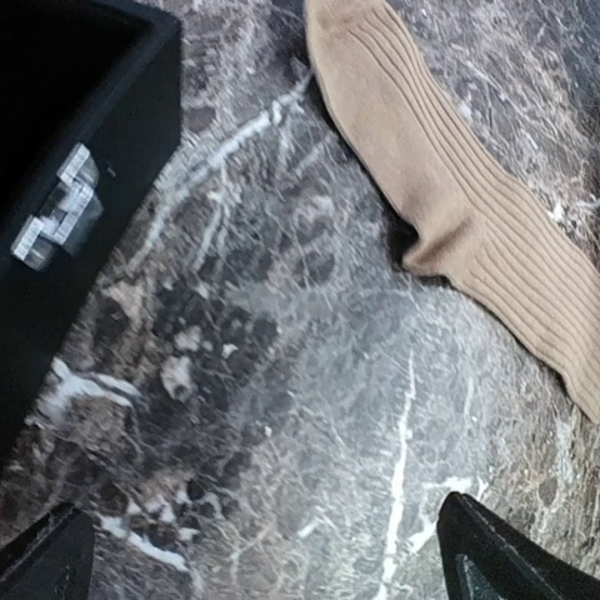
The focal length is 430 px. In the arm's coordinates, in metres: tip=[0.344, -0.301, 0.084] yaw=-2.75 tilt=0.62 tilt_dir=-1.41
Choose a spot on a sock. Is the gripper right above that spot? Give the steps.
Sock: at (488, 236)
Where the gripper would land: (238, 472)
Offset right in the image ≈ 0.124 m
Offset up in the image ≈ 0.101 m
Image right, in the arm's axes = (cos(yaw), sin(yaw)) = (cos(-2.75), sin(-2.75)) = (-0.924, -0.382)
Image up, in the arm's axes = (-sin(yaw), cos(yaw)) = (0.382, -0.924)
Move = offset right × image right + offset up × image up = 0.124 × (-0.924, -0.382) + 0.101 × (0.382, -0.924) = (-0.076, -0.141) m
New position = tip + move = (0.344, -0.301) + (-0.076, -0.141) = (0.268, -0.442) m
Length of the move = √((-0.076)² + (-0.141)²) = 0.160 m
Lined up (within 0.02 m)? 0.160 ≥ 0.02, so no
